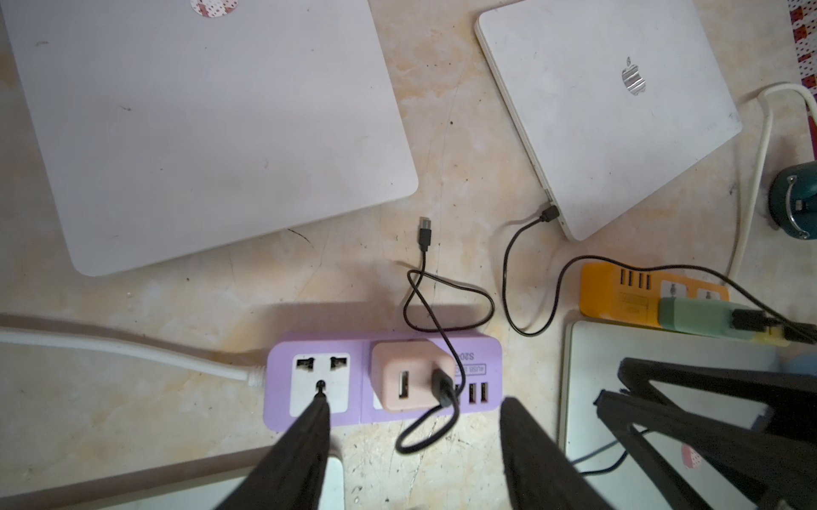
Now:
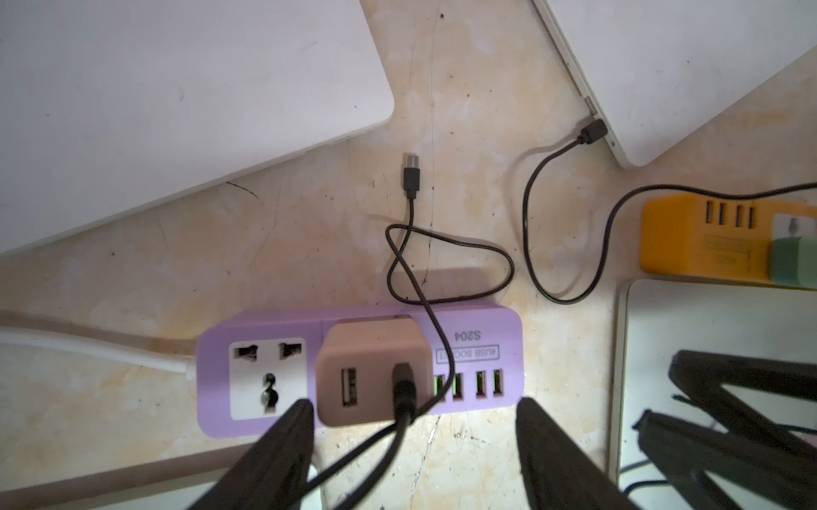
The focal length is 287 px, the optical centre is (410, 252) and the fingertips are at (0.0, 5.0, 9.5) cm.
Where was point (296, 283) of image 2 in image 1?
[333, 310]
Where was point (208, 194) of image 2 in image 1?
[271, 236]
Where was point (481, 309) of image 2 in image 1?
[473, 337]
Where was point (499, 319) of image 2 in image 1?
[486, 344]
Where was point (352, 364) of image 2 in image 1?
[406, 368]
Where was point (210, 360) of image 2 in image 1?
[277, 368]
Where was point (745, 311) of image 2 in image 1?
[646, 345]
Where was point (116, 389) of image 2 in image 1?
[176, 393]
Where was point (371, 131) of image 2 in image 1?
[399, 200]
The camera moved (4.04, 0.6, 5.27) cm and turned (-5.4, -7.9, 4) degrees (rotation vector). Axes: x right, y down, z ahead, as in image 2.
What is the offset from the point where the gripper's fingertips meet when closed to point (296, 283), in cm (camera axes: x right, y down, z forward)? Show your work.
Same point in image 1: (333, 310)
Lens distortion: small
With the camera's turn undone = (333, 310) rotated by (5.4, 7.9, -4) degrees = (378, 285)
Parallax in x = 378 - 296 = 82 px
Pixels from centre = 378 - 410 = -32 px
Depth = (focal length * move right - pixels from centre * move ahead) / parallax = (287 * 4.04 - (-32) * 5.27) / 82 = (1159.48 - (-168.64)) / 82 = 1328.12 / 82 = 16.2 cm
Right of the camera: about -6.5 cm
Down from the camera: about 1.6 cm
From the fingertips = (right, down, depth) - fingertips = (-6.5, 1.6, 16.2) - (0.0, 5.0, 9.5) = (-6.5, -3.4, 6.7) cm
Is that point where the fingertips would close? no
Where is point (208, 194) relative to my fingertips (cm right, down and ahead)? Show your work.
Same point in image 1: (271, 236)
Lens distortion: small
With the camera's turn undone = (271, 236) rotated by (5.4, 7.9, -4) degrees = (315, 218)
Parallax in x = 315 - 208 = 107 px
Pixels from centre = 315 - 410 = -95 px
Depth = (focal length * move right - pixels from centre * move ahead) / parallax = (287 * 4.04 - (-95) * 5.27) / 107 = (1159.48 - (-500.65)) / 107 = 1660.13 / 107 = 15.5 cm
Right of the camera: about -11.0 cm
Down from the camera: about -3.0 cm
From the fingertips = (right, down, depth) - fingertips = (-11.0, -3.0, 15.5) - (0.0, 5.0, 9.5) = (-11.0, -8.0, 6.0) cm
Is that point where the fingertips would close? no
